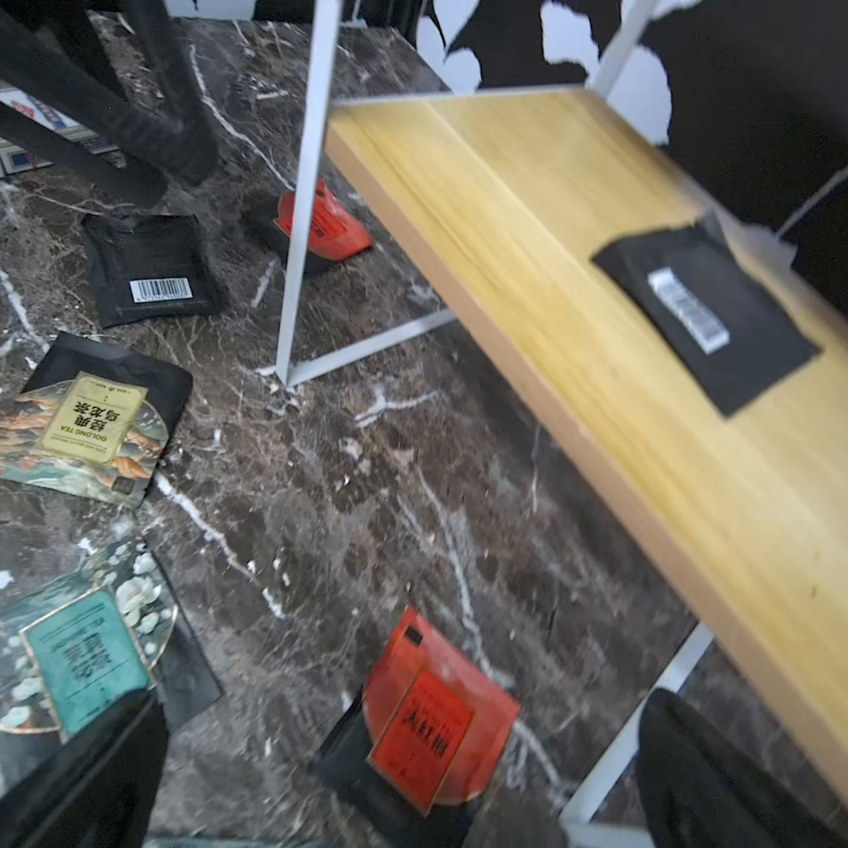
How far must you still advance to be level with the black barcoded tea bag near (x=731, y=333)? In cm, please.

Roughly 12.4 centimeters

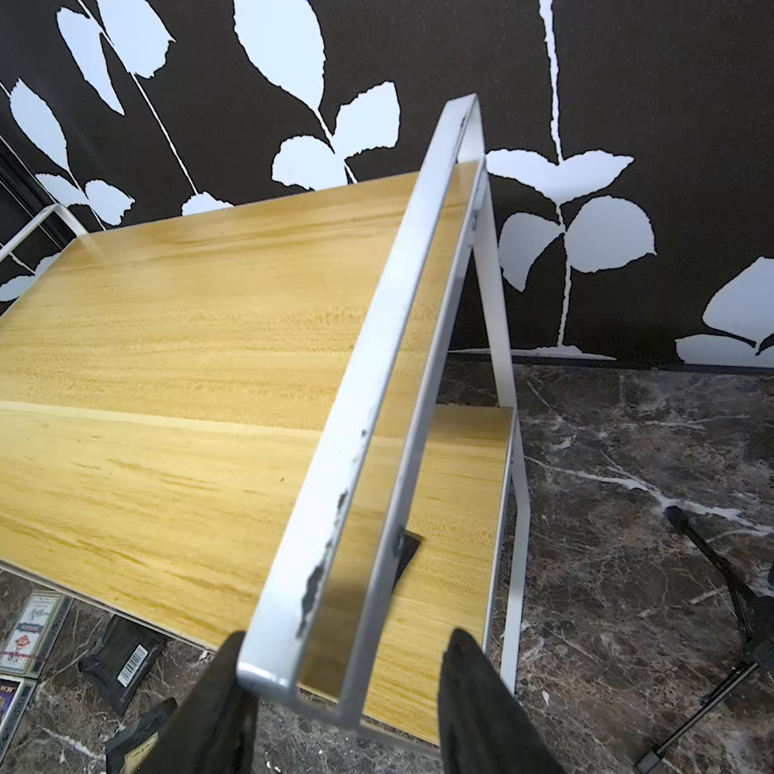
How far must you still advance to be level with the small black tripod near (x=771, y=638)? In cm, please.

Roughly 11.2 centimeters

